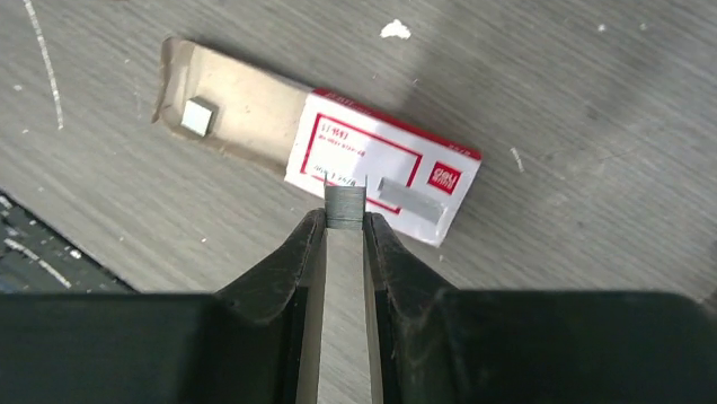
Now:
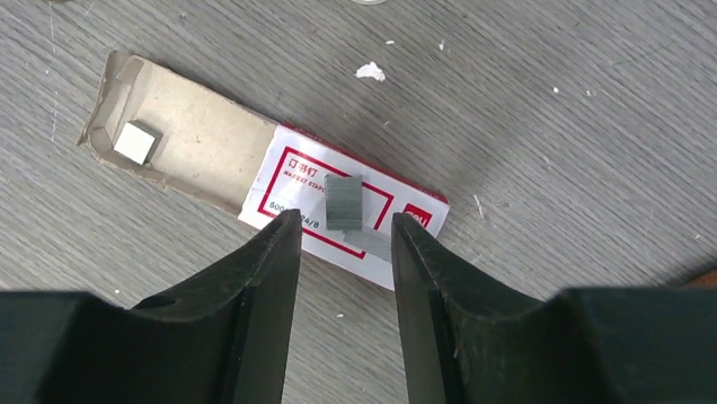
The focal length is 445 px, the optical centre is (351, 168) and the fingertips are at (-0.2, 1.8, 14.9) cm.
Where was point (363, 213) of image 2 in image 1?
[394, 172]
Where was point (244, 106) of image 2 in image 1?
[281, 76]
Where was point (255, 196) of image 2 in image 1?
[296, 160]
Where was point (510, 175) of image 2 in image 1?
[551, 126]
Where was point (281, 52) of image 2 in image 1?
[309, 20]
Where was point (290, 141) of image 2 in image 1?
[321, 107]
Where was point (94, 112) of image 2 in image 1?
[160, 94]
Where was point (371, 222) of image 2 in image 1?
[403, 180]
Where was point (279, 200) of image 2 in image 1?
[317, 162]
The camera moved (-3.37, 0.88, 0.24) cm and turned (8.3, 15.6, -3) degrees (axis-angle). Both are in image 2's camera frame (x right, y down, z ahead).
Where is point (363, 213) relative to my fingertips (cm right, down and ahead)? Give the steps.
Match in image 1: (394, 172)
Lens distortion: small
Corrected for the turn = (394, 172) rotated by (-8.3, -15.6, 3) degrees = (269, 237)
Parallax in x = 269 - 363 = -94 px
Pixels from centre = 269 - 351 = -82 px
Depth = (focal length * move right - pixels from centre * move ahead) / parallax = (445 * (-3.37) - (-82) * 0.24) / (-94) = (-1499.65 - (-19.68)) / (-94) = -1479.97 / (-94) = 15.7 cm
Right of the camera = (x - centre x) * depth / focal length = (363 - 351) * 15.7 / 445 = 0.4 cm
Down from the camera = (y - centre y) * depth / focal length = (213 - 168) * 15.7 / 445 = 1.6 cm
From the fingertips = (right, down, depth) - fingertips = (0.4, 1.6, 15.7) - (-0.2, 1.8, 14.9) = (0.6, -0.2, 0.8) cm
Between the fingers? maybe
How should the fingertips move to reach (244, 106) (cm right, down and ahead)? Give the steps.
Match in image 1: (281, 76)
Lens distortion: small
Corrected for the turn = (281, 76) rotated by (-8.3, -15.6, 3) degrees = (154, 130)
Parallax in x = 154 - 244 = -90 px
Pixels from centre = 154 - 351 = -197 px
Depth = (focal length * move right - pixels from centre * move ahead) / parallax = (445 * (-3.37) - (-197) * 0.24) / (-90) = (-1499.65 - (-47.28)) / (-90) = -1452.37 / (-90) = 16.1 cm
Right of the camera = (x - centre x) * depth / focal length = (244 - 351) * 16.1 / 445 = -3.9 cm
Down from the camera = (y - centre y) * depth / focal length = (106 - 168) * 16.1 / 445 = -2.2 cm
From the fingertips = (right, down, depth) - fingertips = (-3.9, -2.2, 16.1) - (-0.2, 1.8, 14.9) = (-3.7, -4.0, 1.2) cm
Between the fingers? no
